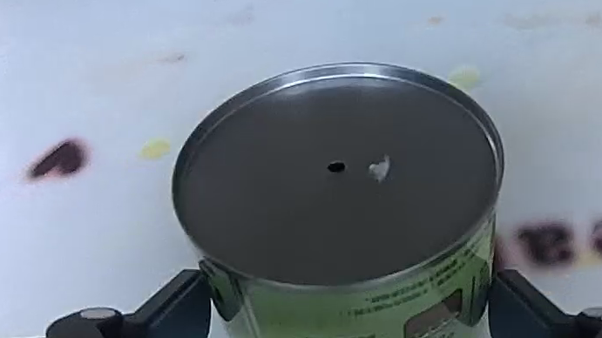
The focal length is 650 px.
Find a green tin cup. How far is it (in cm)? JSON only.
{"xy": [334, 198], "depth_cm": 13.0}
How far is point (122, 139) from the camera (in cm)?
29.1
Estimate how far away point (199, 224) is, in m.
0.128
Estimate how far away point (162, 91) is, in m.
0.320
